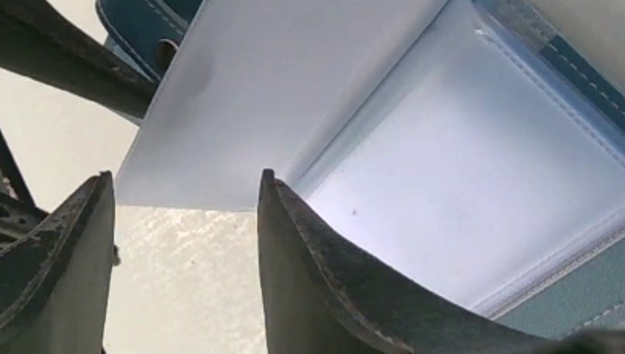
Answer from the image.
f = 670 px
(1) Estimate how far from the lens the spot at (203,239) is.
Solution: Approximately 0.269 metres.
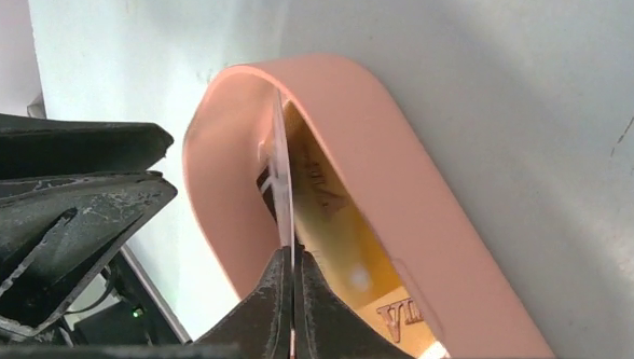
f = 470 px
(2) Estimate how far from the lens the spot at (394,209) is.
Solution: Approximately 0.130 metres.
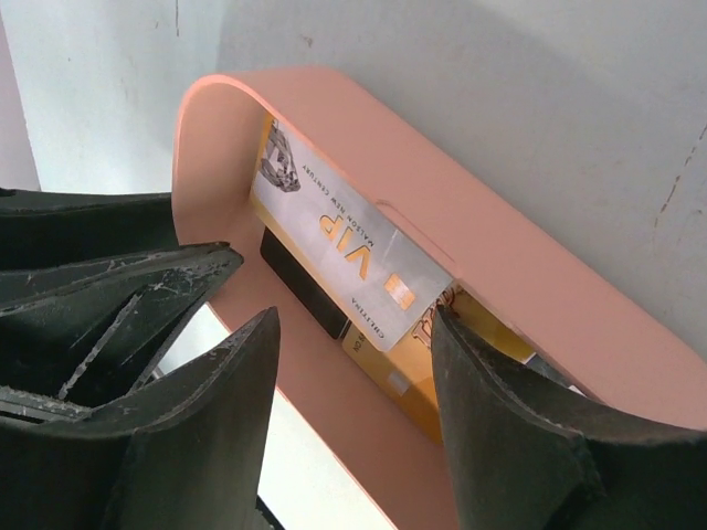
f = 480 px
(3) Estimate how far from the lens the spot at (683,314) is.
Solution: Approximately 0.112 metres.
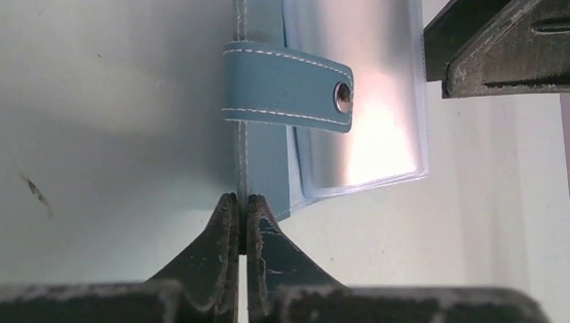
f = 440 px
(4) Estimate how far from the lens the spot at (484,212) is.
Solution: Approximately 0.363 metres.
